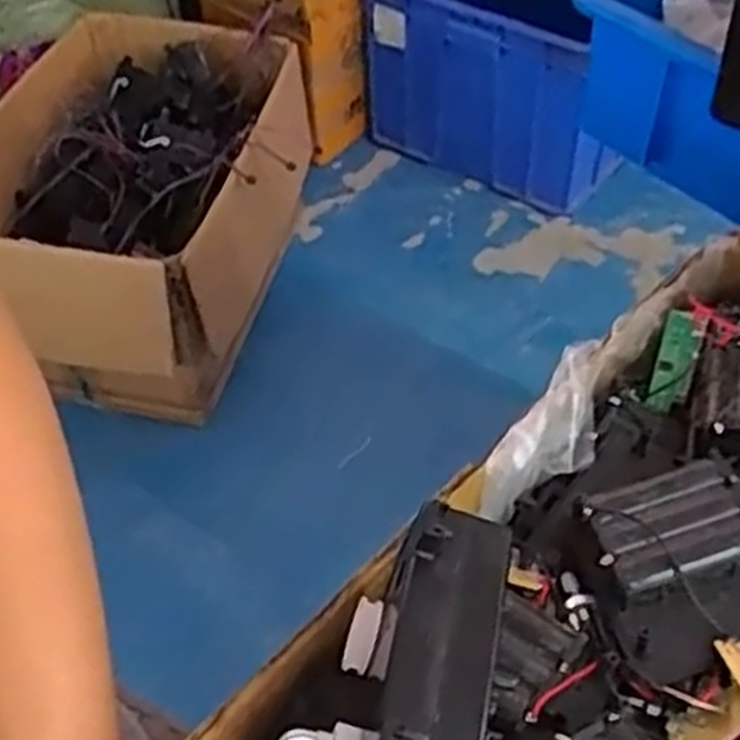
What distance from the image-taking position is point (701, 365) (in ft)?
1.47

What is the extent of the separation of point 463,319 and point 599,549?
149.6 cm

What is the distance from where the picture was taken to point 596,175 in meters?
1.94

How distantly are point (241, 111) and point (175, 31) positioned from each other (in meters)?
0.17

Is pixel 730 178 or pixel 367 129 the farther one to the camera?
pixel 367 129

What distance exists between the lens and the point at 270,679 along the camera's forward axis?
342 mm

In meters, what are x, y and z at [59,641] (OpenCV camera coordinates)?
(-0.111, 0.097, 0.349)

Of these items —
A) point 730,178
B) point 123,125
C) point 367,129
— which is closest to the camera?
point 730,178

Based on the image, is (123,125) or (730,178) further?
(123,125)

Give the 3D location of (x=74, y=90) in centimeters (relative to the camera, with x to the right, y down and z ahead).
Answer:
(-50.9, -47.1, 180.9)

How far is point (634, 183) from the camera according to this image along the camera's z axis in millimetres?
1935

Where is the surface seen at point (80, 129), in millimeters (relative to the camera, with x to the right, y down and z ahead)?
(-477, -385, 1718)

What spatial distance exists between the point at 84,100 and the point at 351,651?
1.66m

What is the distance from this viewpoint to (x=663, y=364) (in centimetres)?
46.3

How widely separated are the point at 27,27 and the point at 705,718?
5.995 ft

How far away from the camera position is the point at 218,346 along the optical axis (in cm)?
149.9

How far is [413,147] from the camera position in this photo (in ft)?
7.21

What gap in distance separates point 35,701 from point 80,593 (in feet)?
0.13

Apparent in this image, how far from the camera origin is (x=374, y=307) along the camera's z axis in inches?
75.27

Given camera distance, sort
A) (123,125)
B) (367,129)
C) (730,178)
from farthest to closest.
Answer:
(367,129) > (123,125) > (730,178)

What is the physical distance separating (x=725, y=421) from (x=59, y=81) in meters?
1.67

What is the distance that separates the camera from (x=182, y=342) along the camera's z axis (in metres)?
1.49
